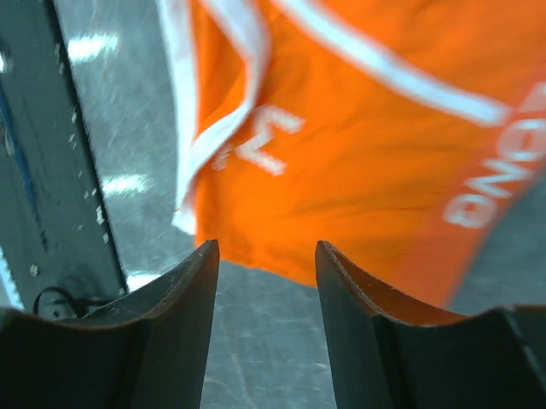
Q1. What is the range offset of the spot at pixel <22, 135> behind the spot at pixel <311, 38> (mm)? Format: JSON
A1. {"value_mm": 76}

Q2. The spot at pixel <130, 355> is how far from the camera (mm)? Format: JSON
A2. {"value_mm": 57}

Q3. Which of the two, the spot at pixel <67, 128> or the spot at pixel <380, 142>, is further from the camera? Format: JSON
A3. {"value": "spot at pixel <67, 128>"}

